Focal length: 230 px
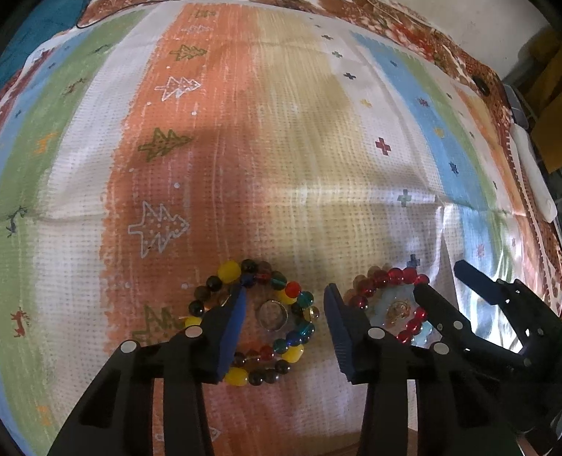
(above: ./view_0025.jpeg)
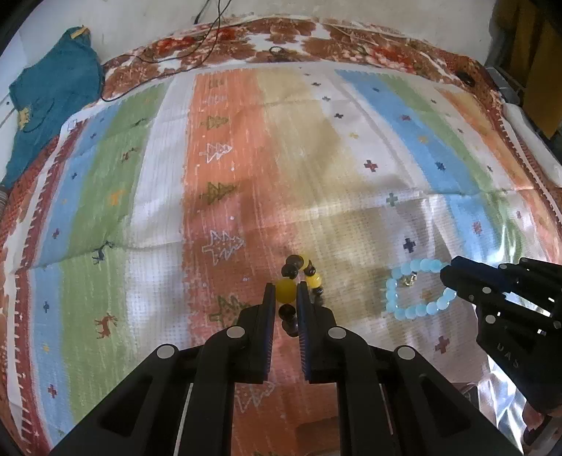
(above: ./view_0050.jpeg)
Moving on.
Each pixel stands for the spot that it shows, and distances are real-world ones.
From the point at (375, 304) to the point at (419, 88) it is 59.0 cm.
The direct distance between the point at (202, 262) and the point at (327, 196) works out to 14.7 cm.
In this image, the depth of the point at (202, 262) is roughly 20.6 cm.
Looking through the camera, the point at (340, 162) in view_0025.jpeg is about 17.1 cm away.
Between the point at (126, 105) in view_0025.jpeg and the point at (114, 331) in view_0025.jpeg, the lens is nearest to the point at (114, 331) in view_0025.jpeg.
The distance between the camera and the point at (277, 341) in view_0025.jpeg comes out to 12.1 cm.
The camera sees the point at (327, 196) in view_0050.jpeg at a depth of 24.1 cm.
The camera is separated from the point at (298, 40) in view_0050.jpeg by 48.7 cm.
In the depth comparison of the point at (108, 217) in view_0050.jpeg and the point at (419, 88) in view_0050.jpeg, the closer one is the point at (108, 217) in view_0050.jpeg.
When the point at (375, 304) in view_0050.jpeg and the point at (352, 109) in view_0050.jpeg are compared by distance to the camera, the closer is the point at (375, 304) in view_0050.jpeg.
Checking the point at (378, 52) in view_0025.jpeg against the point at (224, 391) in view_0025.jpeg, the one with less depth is the point at (224, 391) in view_0025.jpeg.
